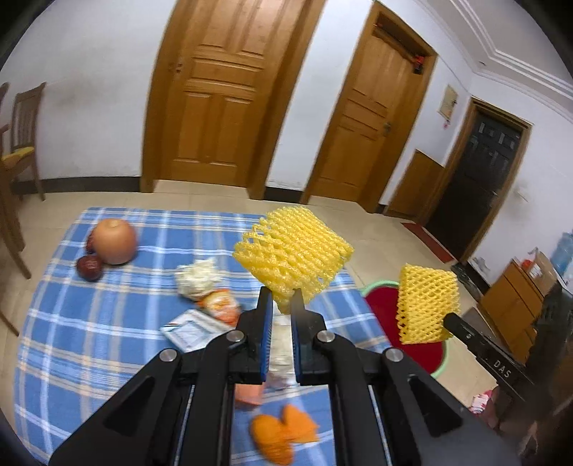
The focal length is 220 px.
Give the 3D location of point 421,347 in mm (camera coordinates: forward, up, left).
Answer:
(398, -259, -325)

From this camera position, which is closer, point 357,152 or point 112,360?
point 112,360

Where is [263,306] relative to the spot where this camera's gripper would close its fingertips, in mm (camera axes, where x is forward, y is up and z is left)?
(-30, 2, 9)

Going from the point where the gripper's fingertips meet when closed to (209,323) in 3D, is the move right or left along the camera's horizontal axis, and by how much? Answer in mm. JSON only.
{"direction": "left", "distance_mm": 78}

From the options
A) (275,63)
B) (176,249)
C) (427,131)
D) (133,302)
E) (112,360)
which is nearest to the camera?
(112,360)

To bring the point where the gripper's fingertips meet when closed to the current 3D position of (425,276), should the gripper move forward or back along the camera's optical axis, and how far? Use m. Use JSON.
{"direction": "forward", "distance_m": 0.073}

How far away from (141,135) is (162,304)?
1.415 m

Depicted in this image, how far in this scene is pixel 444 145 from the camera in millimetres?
2034

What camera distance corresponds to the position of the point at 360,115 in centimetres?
176.4

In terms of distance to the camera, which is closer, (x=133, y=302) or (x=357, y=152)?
(x=133, y=302)

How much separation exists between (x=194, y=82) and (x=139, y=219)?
1442mm

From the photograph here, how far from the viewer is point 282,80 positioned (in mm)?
1300

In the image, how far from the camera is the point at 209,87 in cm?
127.6

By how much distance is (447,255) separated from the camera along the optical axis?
212.6cm

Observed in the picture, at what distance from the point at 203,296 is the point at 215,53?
1683mm

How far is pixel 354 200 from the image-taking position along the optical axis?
2420 millimetres

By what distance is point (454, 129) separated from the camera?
6.287 ft

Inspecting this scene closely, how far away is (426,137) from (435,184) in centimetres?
74.4

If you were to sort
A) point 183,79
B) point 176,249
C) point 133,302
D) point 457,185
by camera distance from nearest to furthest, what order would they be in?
point 133,302
point 176,249
point 183,79
point 457,185

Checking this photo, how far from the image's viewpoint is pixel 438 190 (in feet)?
7.639

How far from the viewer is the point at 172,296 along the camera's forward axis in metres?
0.256

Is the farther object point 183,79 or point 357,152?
point 357,152

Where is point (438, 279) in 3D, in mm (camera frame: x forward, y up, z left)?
(198, -46, -172)

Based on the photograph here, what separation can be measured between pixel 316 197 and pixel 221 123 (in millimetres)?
1159

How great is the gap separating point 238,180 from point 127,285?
1.691 metres

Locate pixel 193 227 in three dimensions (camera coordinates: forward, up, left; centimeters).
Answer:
(38.1, 1.9, 16.6)

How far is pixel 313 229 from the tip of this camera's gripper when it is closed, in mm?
52
